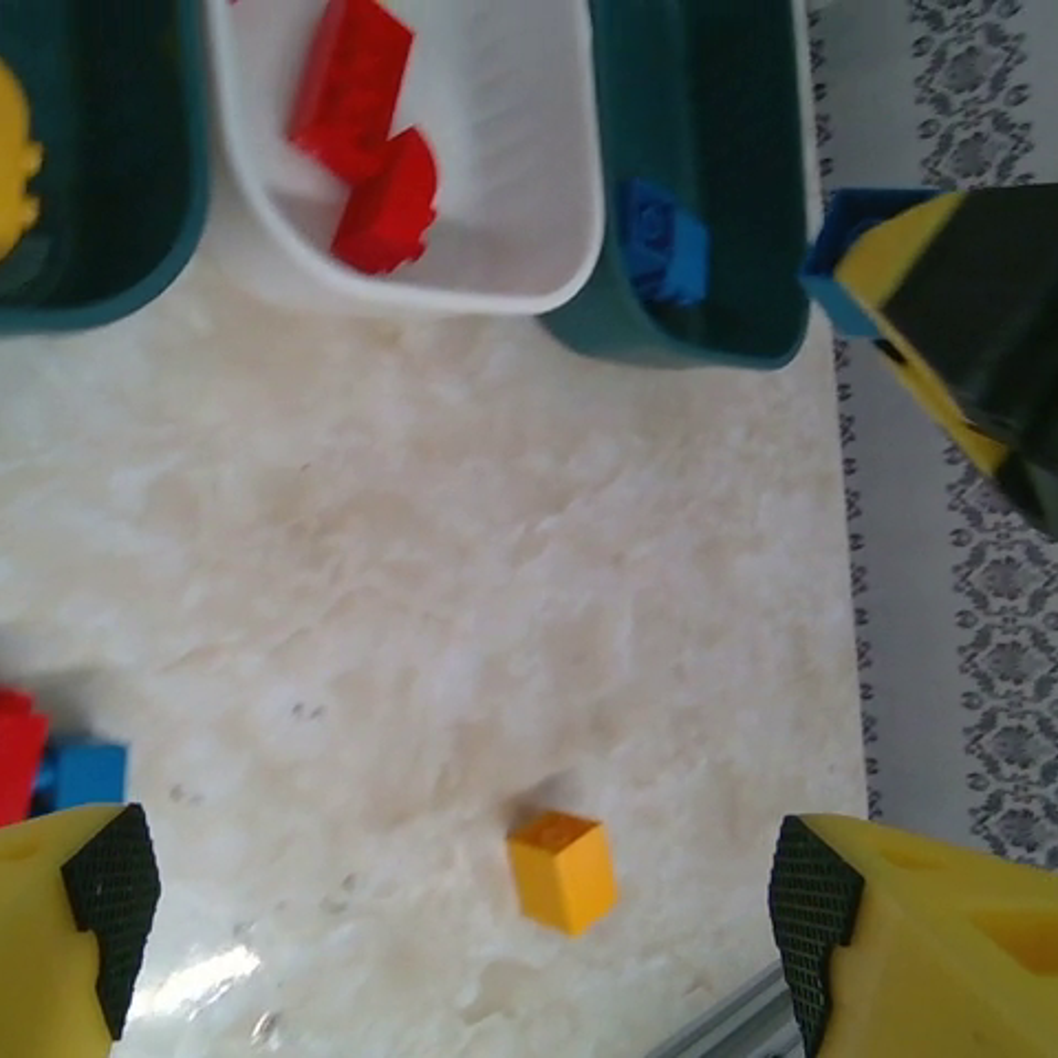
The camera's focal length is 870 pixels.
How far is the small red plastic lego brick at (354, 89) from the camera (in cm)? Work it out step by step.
Actual size ≈ 3.6 cm
Edge pixels: (303, 75), (396, 101)
Apparent size = √((396 - 303)² + (101 - 75)²) = 97 px
Distance from the camera = focal length · actual size / apparent size = 870 · 3.6 / 97 = 32.3 cm
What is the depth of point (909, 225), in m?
0.23
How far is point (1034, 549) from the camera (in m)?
0.59
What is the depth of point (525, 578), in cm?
40.2
